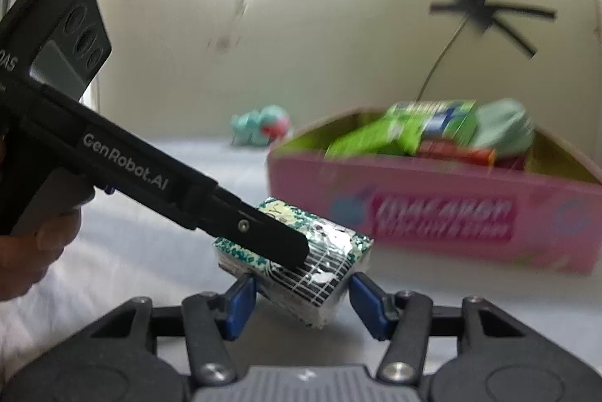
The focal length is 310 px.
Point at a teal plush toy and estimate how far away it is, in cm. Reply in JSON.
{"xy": [256, 128], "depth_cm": 56.2}
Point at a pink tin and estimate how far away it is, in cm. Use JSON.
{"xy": [547, 215], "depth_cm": 17.7}
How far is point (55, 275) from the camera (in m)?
0.230
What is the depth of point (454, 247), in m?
0.224
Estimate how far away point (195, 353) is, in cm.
6.3
